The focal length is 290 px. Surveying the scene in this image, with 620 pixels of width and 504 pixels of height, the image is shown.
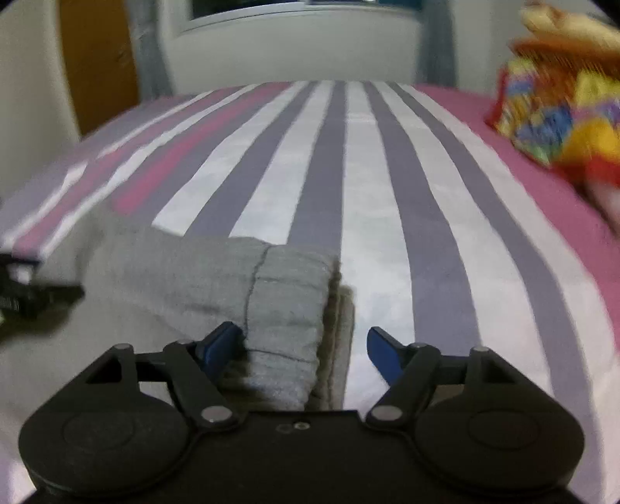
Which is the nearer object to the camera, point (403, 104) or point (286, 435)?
point (286, 435)

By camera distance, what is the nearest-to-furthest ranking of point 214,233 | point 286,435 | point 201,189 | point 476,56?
point 286,435, point 214,233, point 201,189, point 476,56

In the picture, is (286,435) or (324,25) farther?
(324,25)

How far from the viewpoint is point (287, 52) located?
57.82 inches

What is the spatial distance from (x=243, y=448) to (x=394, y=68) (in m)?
2.03

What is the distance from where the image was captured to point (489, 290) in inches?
7.32

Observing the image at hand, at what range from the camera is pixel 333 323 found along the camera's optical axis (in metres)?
0.17

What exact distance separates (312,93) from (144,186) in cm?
60.0

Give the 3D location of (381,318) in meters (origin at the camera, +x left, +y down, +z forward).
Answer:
(-0.050, 0.036, 0.180)

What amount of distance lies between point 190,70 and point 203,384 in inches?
84.10

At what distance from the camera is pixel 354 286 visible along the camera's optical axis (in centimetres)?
20.1

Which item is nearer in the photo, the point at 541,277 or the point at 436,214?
the point at 541,277

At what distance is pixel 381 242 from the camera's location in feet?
0.76

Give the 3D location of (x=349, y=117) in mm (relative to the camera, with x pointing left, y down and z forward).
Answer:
(-89, -286, 512)

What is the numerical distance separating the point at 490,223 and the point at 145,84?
2.11 meters

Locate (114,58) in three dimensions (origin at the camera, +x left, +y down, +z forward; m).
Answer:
(1.420, -1.524, 1.364)

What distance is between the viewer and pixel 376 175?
0.32 m

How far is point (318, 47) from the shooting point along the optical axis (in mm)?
1442

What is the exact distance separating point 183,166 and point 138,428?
15.74 inches

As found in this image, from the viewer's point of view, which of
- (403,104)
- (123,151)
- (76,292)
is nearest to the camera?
(76,292)

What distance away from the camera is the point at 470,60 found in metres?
1.32

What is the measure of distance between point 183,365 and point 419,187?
0.978ft

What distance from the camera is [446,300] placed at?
184 millimetres
